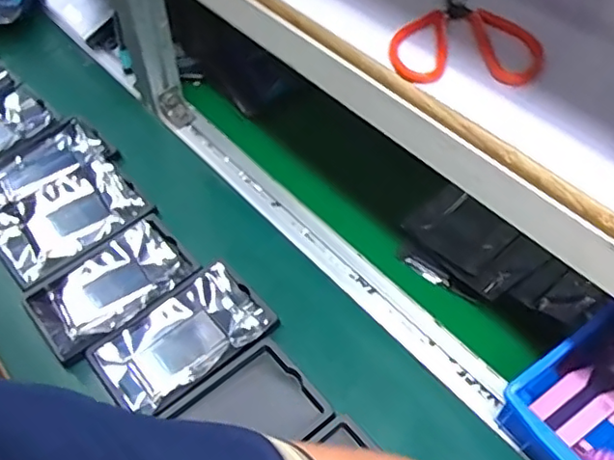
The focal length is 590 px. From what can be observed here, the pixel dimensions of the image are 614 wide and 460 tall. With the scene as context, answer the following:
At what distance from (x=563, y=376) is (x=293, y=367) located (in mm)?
225

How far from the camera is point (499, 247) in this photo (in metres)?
0.593

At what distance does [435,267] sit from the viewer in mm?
593

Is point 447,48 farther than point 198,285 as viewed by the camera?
No

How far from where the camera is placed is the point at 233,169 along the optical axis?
0.679 m

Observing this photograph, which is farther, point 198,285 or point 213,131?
point 213,131

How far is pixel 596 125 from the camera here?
41.0 cm

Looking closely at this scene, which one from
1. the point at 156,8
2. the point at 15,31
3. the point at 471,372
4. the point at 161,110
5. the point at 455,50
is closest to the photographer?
the point at 455,50

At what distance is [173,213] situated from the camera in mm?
767

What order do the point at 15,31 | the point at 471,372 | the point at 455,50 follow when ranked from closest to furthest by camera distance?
the point at 455,50 < the point at 471,372 < the point at 15,31

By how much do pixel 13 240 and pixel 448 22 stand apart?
467 mm

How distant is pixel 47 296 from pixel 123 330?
0.091m

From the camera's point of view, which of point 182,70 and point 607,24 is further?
point 182,70

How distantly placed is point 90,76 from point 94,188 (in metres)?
0.236

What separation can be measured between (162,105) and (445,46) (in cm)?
38.3

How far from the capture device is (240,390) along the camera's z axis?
513 millimetres

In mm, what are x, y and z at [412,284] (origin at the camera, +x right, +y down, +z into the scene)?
(147, 76, 843)

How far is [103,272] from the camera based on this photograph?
1.898 ft

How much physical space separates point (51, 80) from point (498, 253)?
2.056ft

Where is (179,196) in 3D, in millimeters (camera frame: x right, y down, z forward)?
(-169, -45, 765)

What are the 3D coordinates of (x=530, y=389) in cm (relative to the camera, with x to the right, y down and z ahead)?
(18.9, 13.5, 51.8)

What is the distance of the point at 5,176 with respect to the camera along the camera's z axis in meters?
0.654

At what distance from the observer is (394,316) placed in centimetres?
56.6
